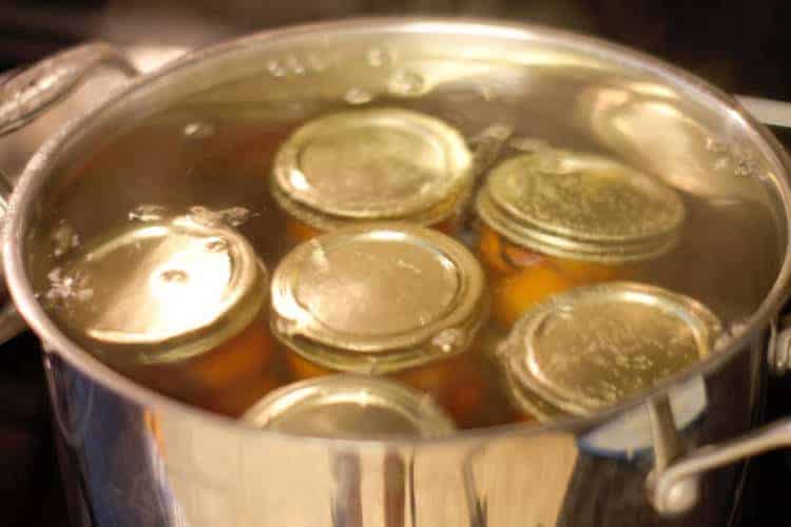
what is distance of the gold metal lid near (379, 298) to the camera
Tell me briefly.
51 centimeters, roughly.
How big is the gold metal lid near (379, 298) along its longest side? Tell me briefly.
close to 7 centimeters
